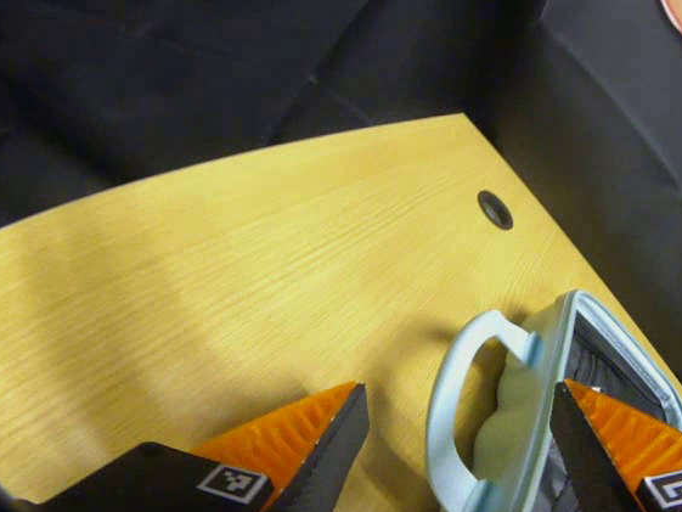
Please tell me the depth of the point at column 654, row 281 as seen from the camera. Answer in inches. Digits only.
15.4
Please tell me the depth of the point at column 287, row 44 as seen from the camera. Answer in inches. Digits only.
17.5
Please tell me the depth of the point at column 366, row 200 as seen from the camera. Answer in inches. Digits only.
10.9
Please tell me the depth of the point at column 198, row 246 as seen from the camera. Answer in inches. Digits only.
7.5
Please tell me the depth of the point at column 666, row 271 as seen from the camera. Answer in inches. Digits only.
14.7
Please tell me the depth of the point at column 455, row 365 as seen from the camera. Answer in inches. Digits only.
6.4
